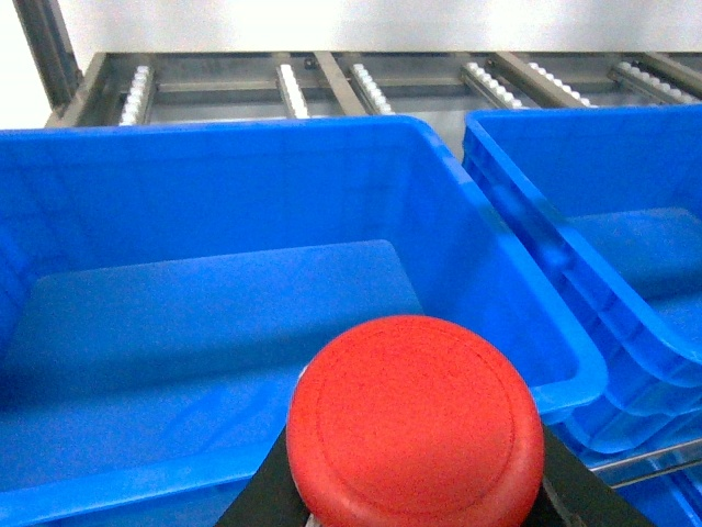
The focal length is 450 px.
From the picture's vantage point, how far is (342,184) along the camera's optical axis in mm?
466

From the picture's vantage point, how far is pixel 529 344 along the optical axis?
29.2 centimetres

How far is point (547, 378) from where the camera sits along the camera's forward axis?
27.5 cm

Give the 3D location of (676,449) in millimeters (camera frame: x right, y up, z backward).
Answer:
(258, -145, -366)

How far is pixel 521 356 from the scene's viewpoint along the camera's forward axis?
30.1cm

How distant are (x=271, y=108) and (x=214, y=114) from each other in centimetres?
12.8

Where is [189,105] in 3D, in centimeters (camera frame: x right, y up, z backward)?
(-38.6, 37.4, -97.5)

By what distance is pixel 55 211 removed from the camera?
402 mm

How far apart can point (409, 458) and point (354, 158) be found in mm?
412

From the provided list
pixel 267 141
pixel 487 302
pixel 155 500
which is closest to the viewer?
pixel 155 500

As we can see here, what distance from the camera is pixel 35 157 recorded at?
14.42 inches

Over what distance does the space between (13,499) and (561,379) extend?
0.885ft

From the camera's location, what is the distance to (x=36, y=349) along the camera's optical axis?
0.399 metres

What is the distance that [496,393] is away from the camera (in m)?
0.067

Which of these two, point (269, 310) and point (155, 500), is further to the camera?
point (269, 310)

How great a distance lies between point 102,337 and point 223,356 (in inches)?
4.53

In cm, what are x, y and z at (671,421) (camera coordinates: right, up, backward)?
(23.0, -11.0, -33.1)

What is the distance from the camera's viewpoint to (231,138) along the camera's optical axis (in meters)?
0.399

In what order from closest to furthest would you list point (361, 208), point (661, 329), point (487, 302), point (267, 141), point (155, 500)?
1. point (155, 500)
2. point (661, 329)
3. point (487, 302)
4. point (267, 141)
5. point (361, 208)

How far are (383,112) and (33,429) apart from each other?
718mm

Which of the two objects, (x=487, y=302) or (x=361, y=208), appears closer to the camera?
(x=487, y=302)

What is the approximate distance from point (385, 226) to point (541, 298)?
26.3 centimetres

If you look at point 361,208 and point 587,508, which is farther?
point 361,208
